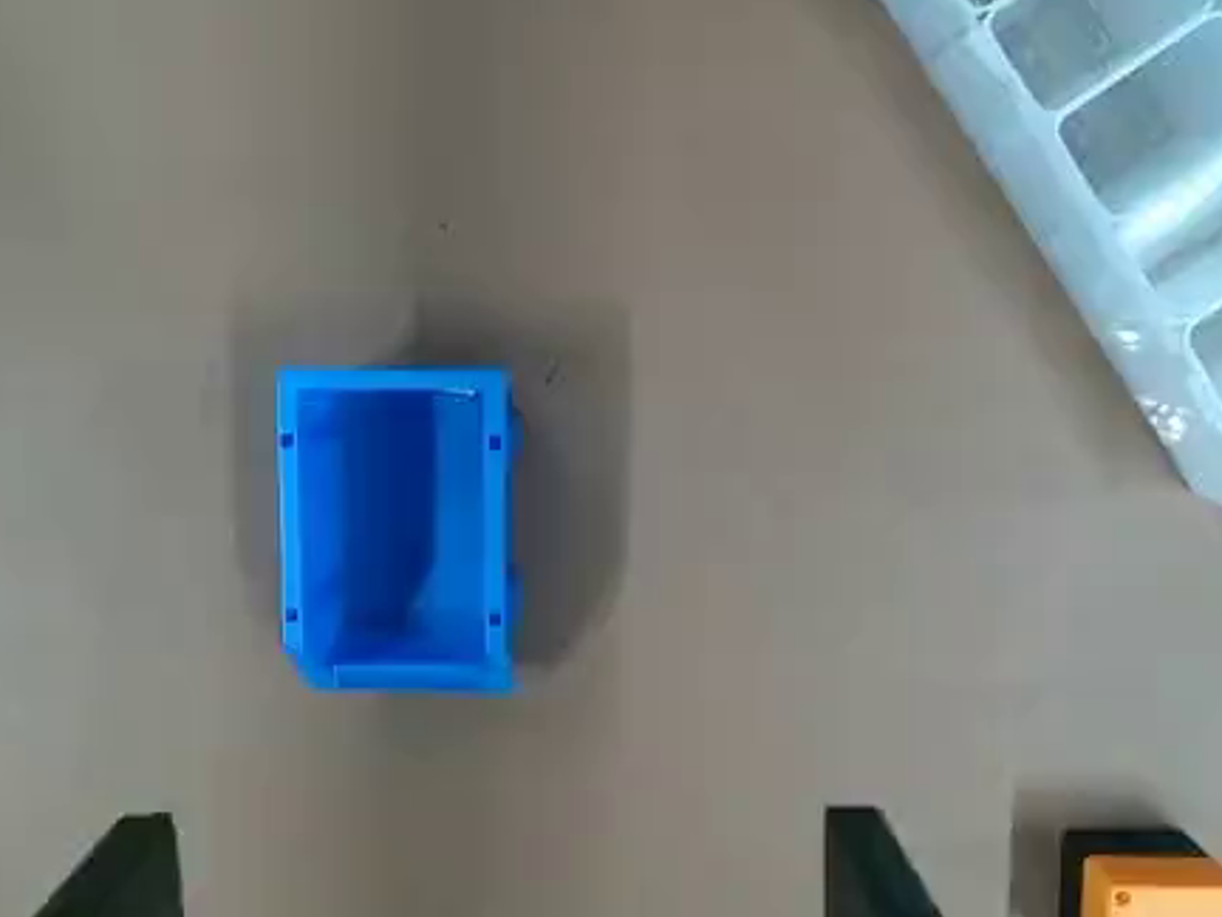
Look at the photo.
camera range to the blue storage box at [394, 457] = 61.2cm
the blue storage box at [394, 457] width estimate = 11.3cm
